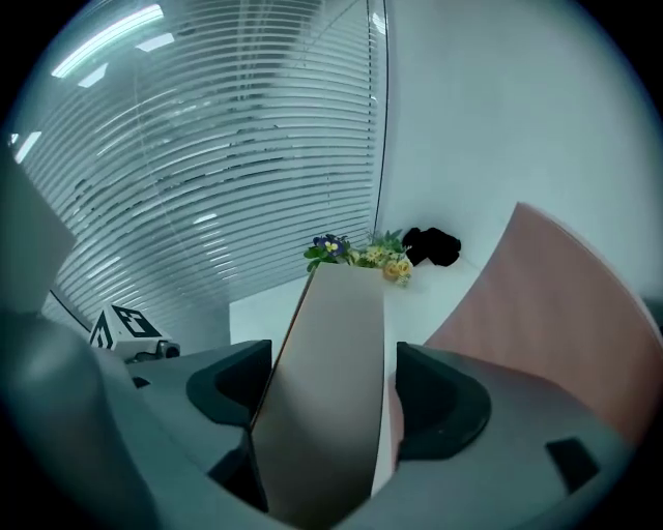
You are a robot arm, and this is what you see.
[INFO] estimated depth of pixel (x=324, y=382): 6.6 centimeters
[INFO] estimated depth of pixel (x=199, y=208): 26.8 centimeters
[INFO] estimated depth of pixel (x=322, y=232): 46.6 centimeters
